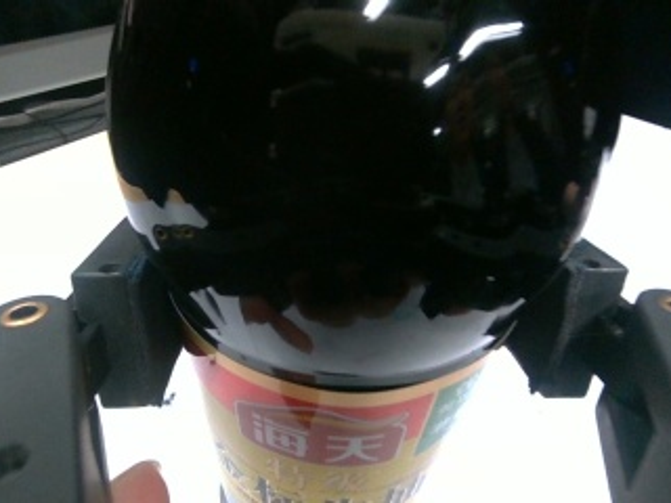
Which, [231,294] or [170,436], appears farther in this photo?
[170,436]

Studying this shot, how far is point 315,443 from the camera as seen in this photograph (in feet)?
0.278

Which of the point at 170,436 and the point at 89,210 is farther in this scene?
the point at 89,210

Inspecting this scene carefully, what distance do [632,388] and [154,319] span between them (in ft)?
0.266

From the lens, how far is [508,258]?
63 millimetres

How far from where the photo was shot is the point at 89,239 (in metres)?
0.264

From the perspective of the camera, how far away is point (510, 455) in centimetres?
18.8

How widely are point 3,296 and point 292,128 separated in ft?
0.812

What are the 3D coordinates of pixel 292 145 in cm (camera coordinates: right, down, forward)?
(-0.5, -1.2, 5.3)

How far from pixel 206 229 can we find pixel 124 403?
0.044 meters

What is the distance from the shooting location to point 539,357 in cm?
9.0

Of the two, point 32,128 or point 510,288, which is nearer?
point 510,288

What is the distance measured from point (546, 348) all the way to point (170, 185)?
0.073 m

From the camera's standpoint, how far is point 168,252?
0.216 feet

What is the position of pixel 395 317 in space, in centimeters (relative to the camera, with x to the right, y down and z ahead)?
(0.8, 0.9, 6.4)

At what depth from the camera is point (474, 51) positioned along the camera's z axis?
51 mm

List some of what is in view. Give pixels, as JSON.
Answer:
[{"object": "black glass", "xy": [357, 170]}]

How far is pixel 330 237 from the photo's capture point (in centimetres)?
5.8
